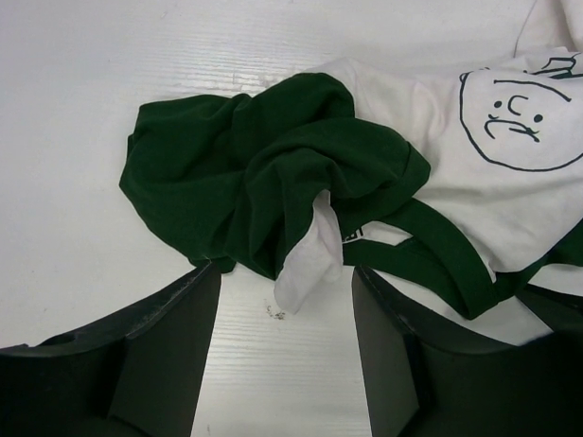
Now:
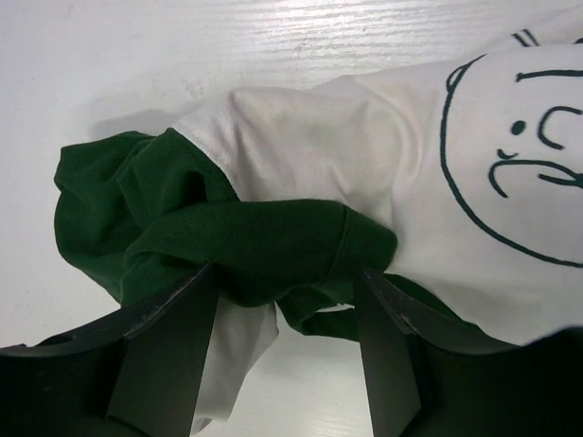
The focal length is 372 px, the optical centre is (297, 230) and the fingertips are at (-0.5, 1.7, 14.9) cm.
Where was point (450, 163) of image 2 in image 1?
[465, 119]
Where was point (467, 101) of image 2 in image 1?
[470, 90]
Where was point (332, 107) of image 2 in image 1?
[398, 80]
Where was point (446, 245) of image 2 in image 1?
[463, 166]
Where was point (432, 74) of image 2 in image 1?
[447, 77]
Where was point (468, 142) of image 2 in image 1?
[473, 109]
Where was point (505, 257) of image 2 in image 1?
[496, 170]
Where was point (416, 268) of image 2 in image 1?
[444, 181]
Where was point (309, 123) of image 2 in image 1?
[385, 86]
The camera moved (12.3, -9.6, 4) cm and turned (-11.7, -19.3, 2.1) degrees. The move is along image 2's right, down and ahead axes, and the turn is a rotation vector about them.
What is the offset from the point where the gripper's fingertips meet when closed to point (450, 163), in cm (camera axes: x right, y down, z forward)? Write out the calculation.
Match in image 1: (465, 119)
Lens distortion: small
Without the rotation = (465, 119) rotated by (11.7, 19.3, -2.1) degrees = (676, -29)
Parallax in x = 676 − 450 = 226 px
Pixels from centre = 676 − 297 = 379 px
Depth = (focal length × move right − pixels from centre × move ahead) / parallax = (372 × 12.3 − 379 × 4) / 226 = (4575.6 − 1516) / 226 = 3059.6 / 226 = 13.5 cm
Right of the camera = (x − centre x) × depth / focal length = (450 − 297) × 13.5 / 372 = 5.6 cm
Down from the camera = (y − centre y) × depth / focal length = (163 − 230) × 13.5 / 372 = -2.4 cm
From the fingertips = (right, down, depth) − fingertips = (5.6, -2.4, 13.5) − (-0.5, 1.7, 14.9) = (6.1, -4.1, -1.4) cm
Between the fingers? no
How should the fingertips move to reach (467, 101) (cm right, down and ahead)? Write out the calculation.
Match in image 1: (470, 90)
Lens distortion: small
Without the rotation = (470, 90) rotated by (11.7, 19.3, -2.1) degrees = (691, -77)
Parallax in x = 691 − 467 = 224 px
Pixels from centre = 691 − 297 = 394 px
Depth = (focal length × move right − pixels from centre × move ahead) / parallax = (372 × 12.3 − 394 × 4) / 224 = (4575.6 − 1576) / 224 = 2999.6 / 224 = 13.4 cm
Right of the camera = (x − centre x) × depth / focal length = (467 − 297) × 13.4 / 372 = 6.1 cm
Down from the camera = (y − centre y) × depth / focal length = (101 − 230) × 13.4 / 372 = -4.6 cm
From the fingertips = (right, down, depth) − fingertips = (6.1, -4.6, 13.4) − (-0.5, 1.7, 14.9) = (6.6, -6.3, -1.5) cm
Between the fingers? no
